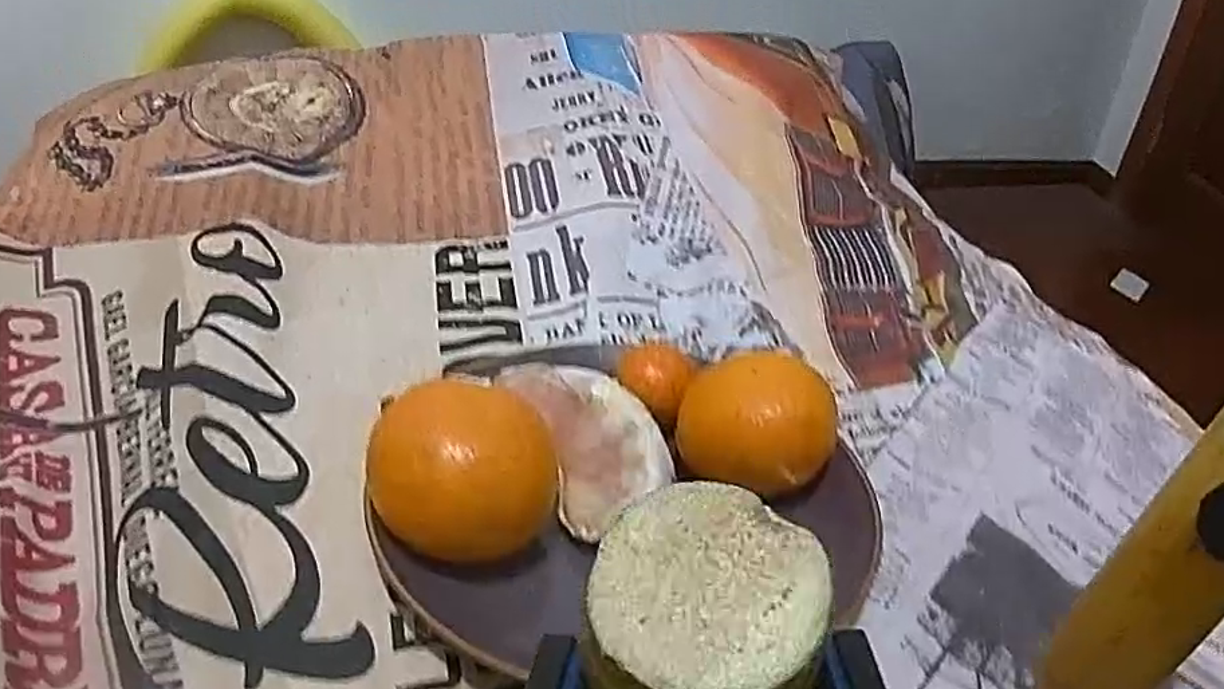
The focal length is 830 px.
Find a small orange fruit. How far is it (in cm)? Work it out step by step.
Location: (456, 456)
Endpoints: (366, 470), (557, 470)
Span in pixels = 557 - 366 = 191 px
Real span ≈ 6.4 cm
Distance = focal length * real span / span in pixels = 830 * 6.4 / 191 = 27.8 cm
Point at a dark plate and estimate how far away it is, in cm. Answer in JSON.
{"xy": [494, 613], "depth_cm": 26.4}
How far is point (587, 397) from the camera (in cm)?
33.6
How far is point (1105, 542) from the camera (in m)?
0.349
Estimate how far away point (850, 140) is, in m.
0.589
